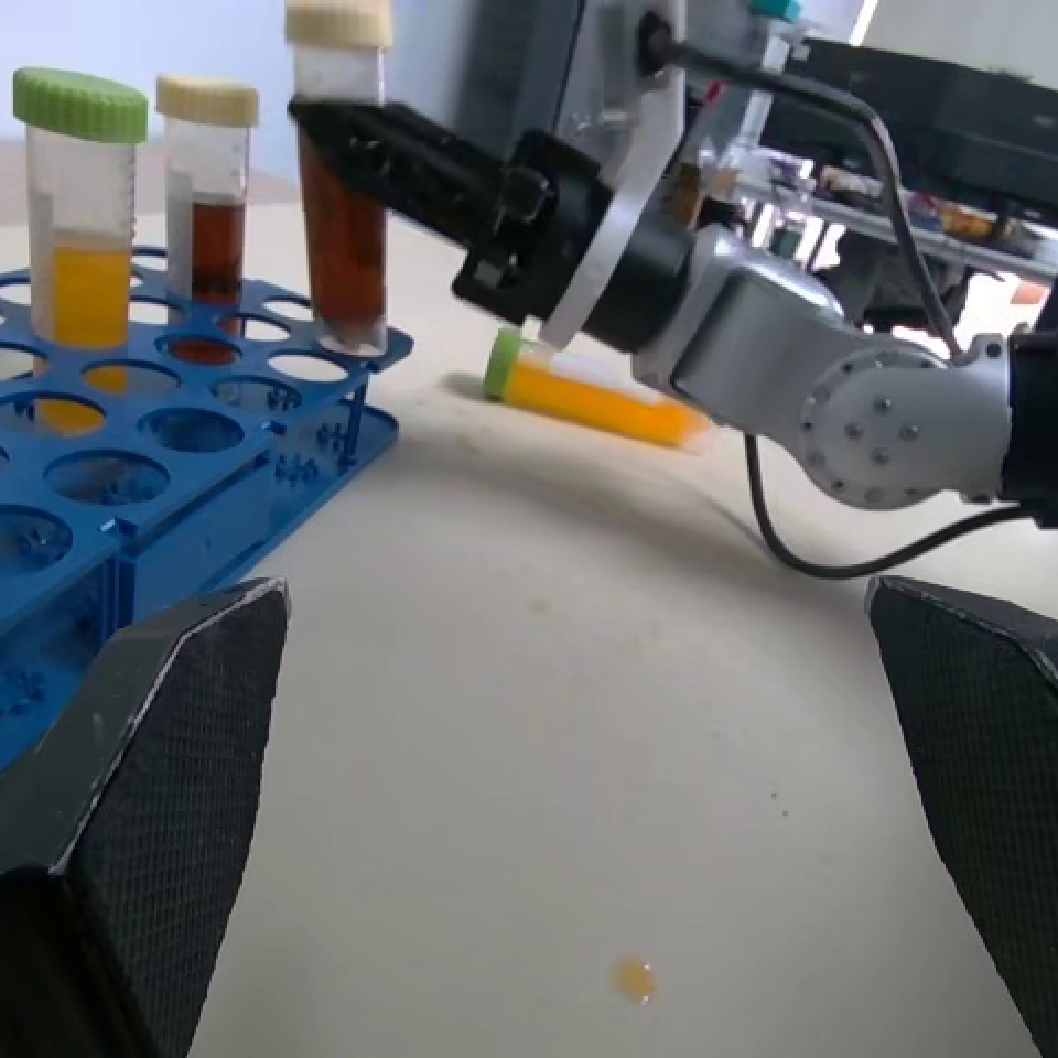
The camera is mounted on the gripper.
### Looking at this photo, what's the depth of the yellow tube at (x=538, y=380) (cm)? Tell me briefly.
About 42.4 cm.

### What would you say the width of the yellow tube at (x=538, y=380) is (cm)? Tell me briefly.
It measures about 2.7 cm.

### What does the yellow tube at (x=538, y=380) measure lengthwise (cm)? Tell me briefly.
10.9 cm.

